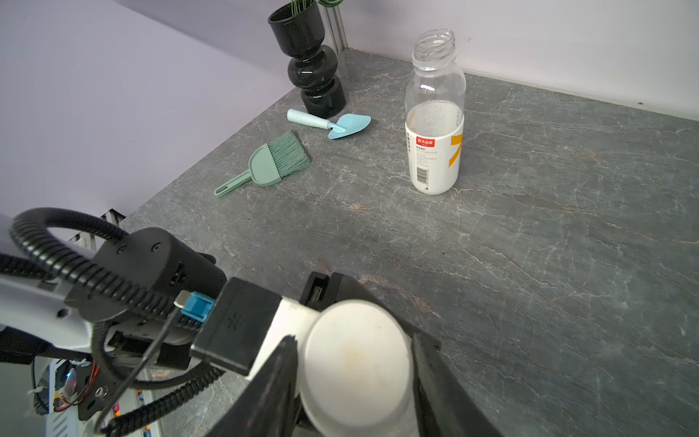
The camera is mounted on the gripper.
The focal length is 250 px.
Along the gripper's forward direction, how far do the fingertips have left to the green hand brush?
41.8 centimetres.

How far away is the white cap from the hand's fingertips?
1.6 centimetres.

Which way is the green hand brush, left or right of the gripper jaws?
Left.

